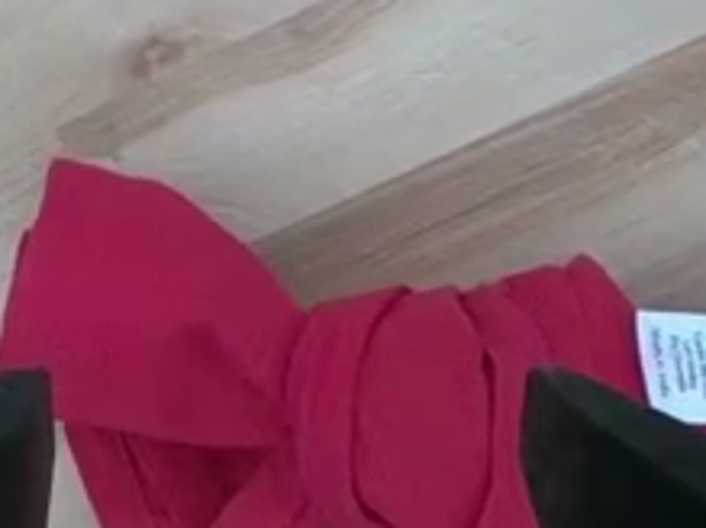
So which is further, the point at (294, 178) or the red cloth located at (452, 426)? point at (294, 178)
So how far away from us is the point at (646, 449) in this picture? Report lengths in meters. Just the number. 0.089
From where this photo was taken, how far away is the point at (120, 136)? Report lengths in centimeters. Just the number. 26.0
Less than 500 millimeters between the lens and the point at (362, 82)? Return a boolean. True
